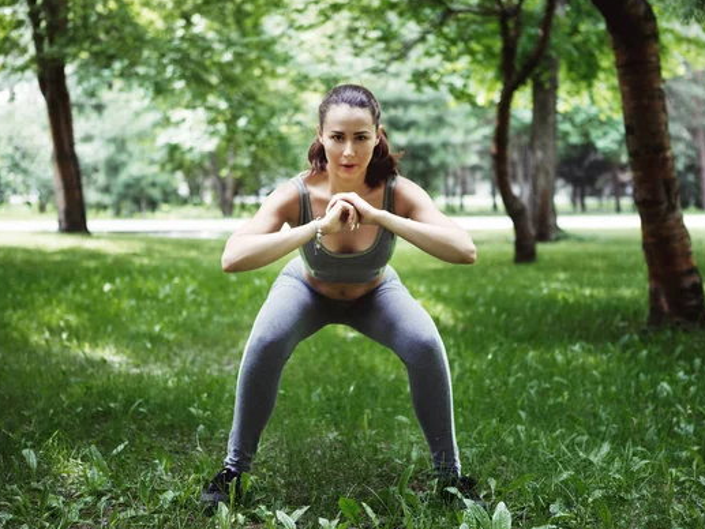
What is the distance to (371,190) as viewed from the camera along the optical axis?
3.53 m

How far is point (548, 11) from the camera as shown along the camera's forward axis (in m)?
11.5

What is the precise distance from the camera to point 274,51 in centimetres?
1766

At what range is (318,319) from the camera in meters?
3.54

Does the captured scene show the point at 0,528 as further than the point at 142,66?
No

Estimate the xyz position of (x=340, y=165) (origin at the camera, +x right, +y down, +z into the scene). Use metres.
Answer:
(-0.05, -0.41, 3.32)

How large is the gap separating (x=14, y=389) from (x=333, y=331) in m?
3.14

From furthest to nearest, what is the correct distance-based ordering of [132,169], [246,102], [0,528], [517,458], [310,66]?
[132,169]
[310,66]
[246,102]
[517,458]
[0,528]

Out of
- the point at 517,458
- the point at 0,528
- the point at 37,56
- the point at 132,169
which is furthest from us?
the point at 132,169

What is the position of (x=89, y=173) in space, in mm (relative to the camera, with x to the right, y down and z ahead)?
(-14070, -4848, 42899)

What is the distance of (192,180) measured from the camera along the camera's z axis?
2148 inches

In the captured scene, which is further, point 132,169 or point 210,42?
point 132,169

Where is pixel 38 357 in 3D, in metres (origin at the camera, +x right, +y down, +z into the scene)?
(-2.41, 0.72, 6.17)

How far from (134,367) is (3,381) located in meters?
1.02

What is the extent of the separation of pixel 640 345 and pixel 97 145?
39154 mm

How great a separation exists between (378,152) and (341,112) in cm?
33

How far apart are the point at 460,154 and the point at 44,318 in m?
34.9

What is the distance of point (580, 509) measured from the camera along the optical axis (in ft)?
10.7

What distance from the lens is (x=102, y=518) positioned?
3.31 m

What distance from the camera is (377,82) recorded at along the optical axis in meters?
31.8

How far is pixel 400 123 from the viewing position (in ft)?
127

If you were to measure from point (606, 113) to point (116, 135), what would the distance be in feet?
90.8

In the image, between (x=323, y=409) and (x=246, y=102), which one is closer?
(x=323, y=409)
